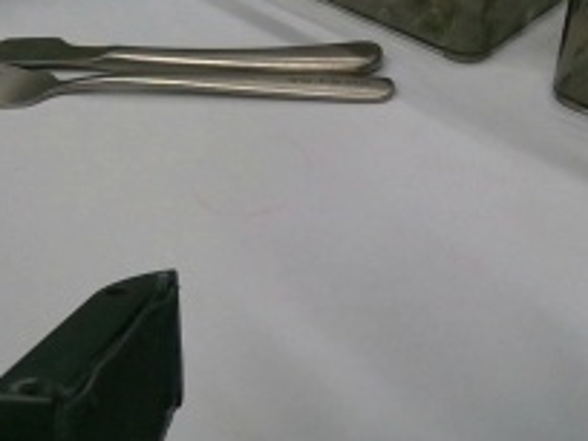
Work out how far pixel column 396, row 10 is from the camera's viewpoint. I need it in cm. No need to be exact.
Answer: ~25 cm
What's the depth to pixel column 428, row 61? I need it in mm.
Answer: ~238 mm
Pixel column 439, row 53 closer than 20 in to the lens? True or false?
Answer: True
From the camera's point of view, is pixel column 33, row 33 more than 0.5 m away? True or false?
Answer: False
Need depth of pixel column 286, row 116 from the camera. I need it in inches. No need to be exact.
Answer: ~9 in
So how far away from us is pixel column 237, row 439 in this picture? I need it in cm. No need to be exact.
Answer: ~14 cm
